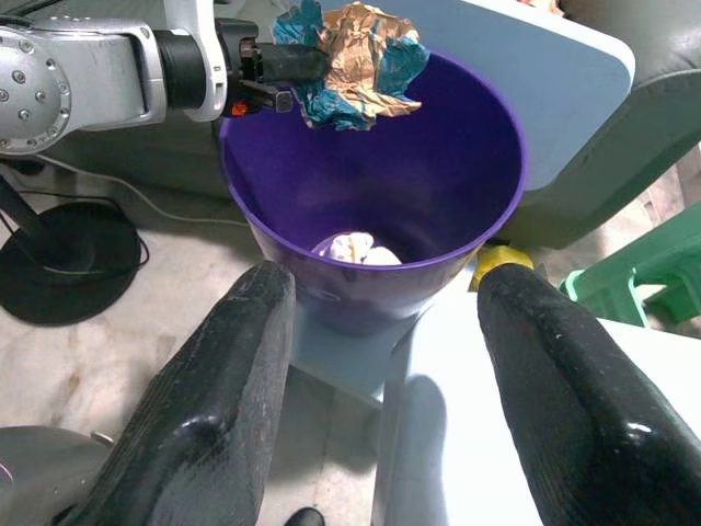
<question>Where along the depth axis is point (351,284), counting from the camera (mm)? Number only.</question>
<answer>360</answer>
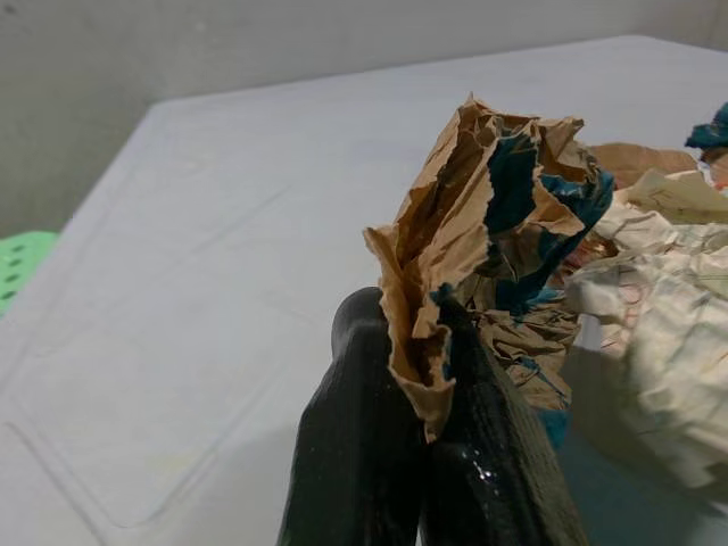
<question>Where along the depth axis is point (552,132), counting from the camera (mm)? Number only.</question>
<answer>105</answer>
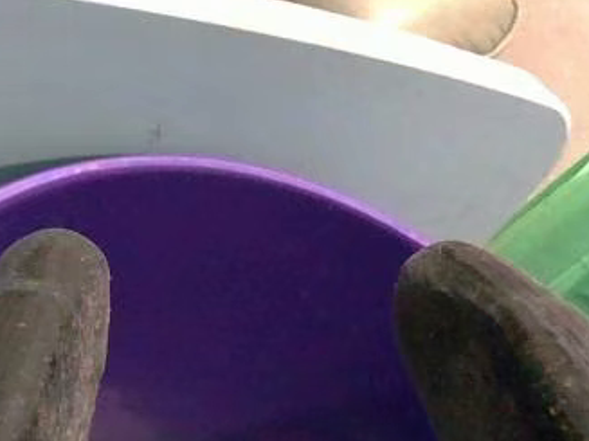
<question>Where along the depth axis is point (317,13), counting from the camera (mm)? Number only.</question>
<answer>289</answer>
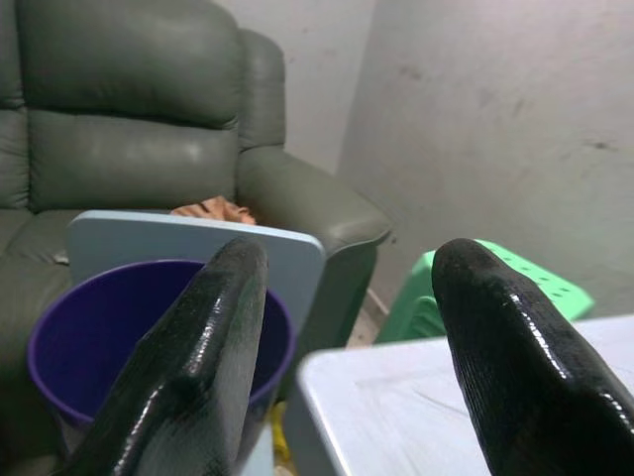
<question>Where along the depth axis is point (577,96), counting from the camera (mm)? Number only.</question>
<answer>830</answer>
